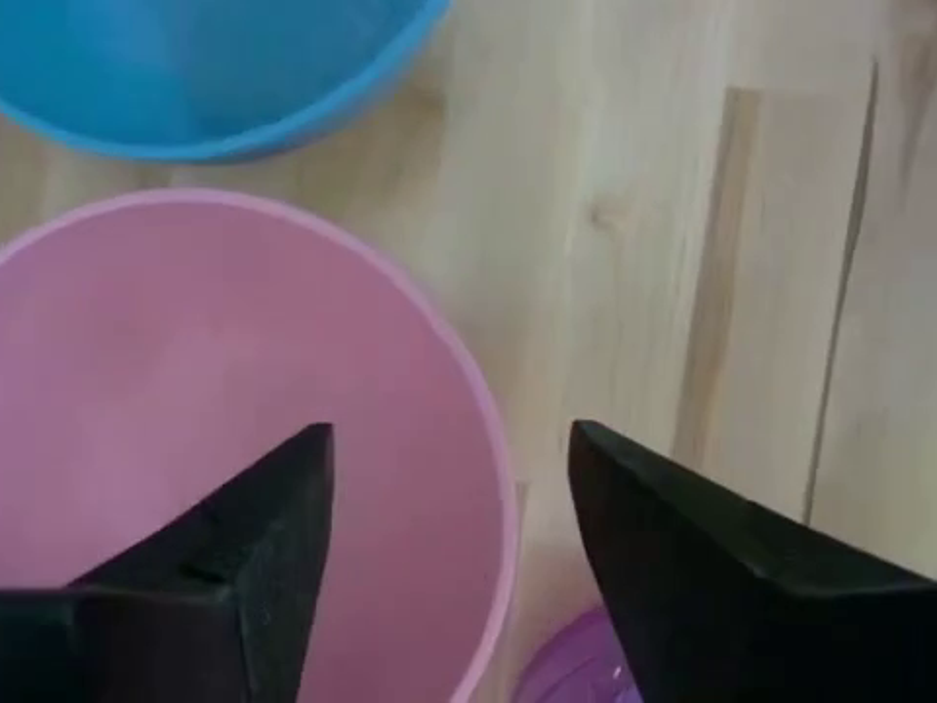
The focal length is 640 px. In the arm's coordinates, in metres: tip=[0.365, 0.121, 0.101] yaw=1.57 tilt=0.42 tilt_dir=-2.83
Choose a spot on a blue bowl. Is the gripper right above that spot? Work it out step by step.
Blue bowl: at (147, 79)
Spot straight below the gripper: (475, 444)
Gap right in the image ≈ -0.105 m
Gap up in the image ≈ 0.110 m
Image right, in the arm's axes = (cos(yaw), sin(yaw)) = (cos(1.57), sin(1.57)) = (0.001, 1.000)
Image up, in the arm's axes = (-sin(yaw), cos(yaw)) = (-1.000, 0.001)
Move = gap right * image right + gap up * image up = -0.105 * (0.001, 1.000) + 0.110 * (-1.000, 0.001) = (-0.110, -0.105) m
Goal = tip + move = (0.365, 0.121) + (-0.110, -0.105) = (0.255, 0.016) m
Length of the move = sqrt((-0.110)^2 + (-0.105)^2) = 0.152 m
Lined up (within 0.02 m)? 0.152 >= 0.02, so no
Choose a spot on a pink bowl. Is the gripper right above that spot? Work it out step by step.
Pink bowl: at (186, 323)
Spot straight below the gripper: (475, 444)
Gap right in the image ≈ -0.093 m
Gap up in the image ≈ 0.032 m
Image right, in the arm's axes = (cos(yaw), sin(yaw)) = (cos(1.57), sin(1.57)) = (0.001, 1.000)
Image up, in the arm's axes = (-sin(yaw), cos(yaw)) = (-1.000, 0.001)
Move = gap right * image right + gap up * image up = -0.093 * (0.001, 1.000) + 0.032 * (-1.000, 0.001) = (-0.032, -0.093) m
Goal = tip + move = (0.365, 0.121) + (-0.032, -0.093) = (0.333, 0.028) m
Length of the move = sqrt((-0.032)^2 + (-0.093)^2) = 0.098 m
Lined up (within 0.02 m)? 0.098 >= 0.02, so no
